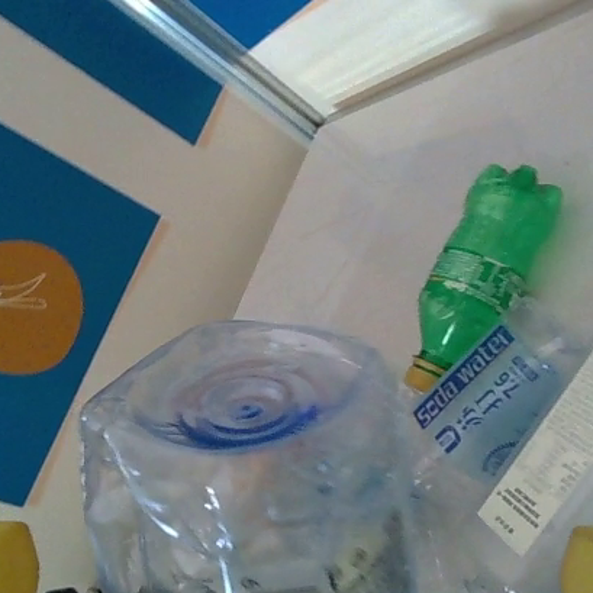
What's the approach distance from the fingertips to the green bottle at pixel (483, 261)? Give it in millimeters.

280 mm

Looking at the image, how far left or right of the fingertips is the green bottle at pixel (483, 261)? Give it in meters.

right 0.118 m

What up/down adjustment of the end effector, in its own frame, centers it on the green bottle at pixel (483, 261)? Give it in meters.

down 0.041 m

